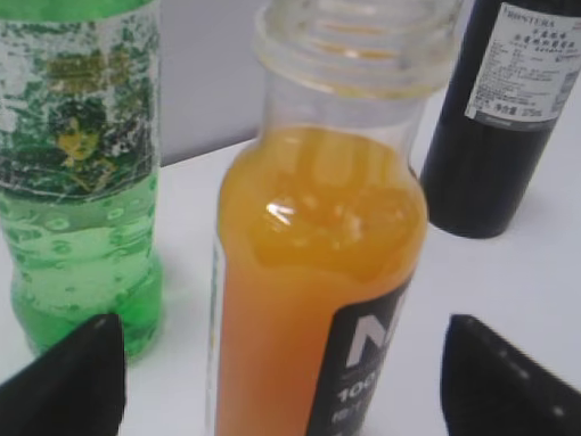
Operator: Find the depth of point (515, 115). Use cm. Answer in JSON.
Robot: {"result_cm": 29}
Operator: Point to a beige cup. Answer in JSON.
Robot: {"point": null}
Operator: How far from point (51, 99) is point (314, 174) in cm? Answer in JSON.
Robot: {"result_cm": 9}
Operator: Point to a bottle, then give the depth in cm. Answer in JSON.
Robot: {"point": [310, 293], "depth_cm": 12}
